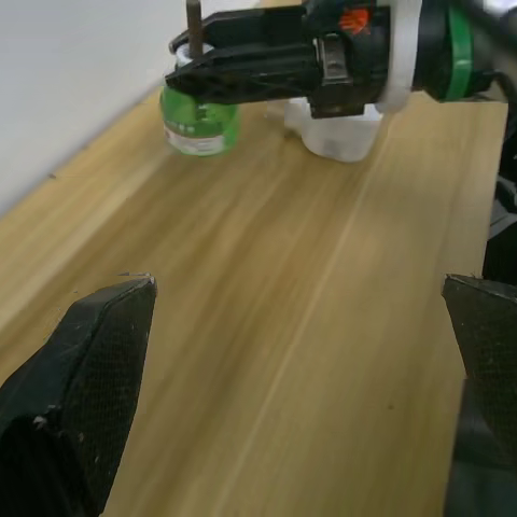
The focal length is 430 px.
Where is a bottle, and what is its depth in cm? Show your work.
Location: (198, 128)
Edges: (162, 116), (236, 136)
Apparent size = √((236 − 162)² + (136 − 116)²) = 77 px
Physical size ≈ 4.5 cm
Distance from the camera = focal length × physical size ÷ apparent size = 430 × 4.5 ÷ 77 = 25.1 cm
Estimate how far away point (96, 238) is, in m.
0.264
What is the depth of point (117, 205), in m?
0.282
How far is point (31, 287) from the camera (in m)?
0.239
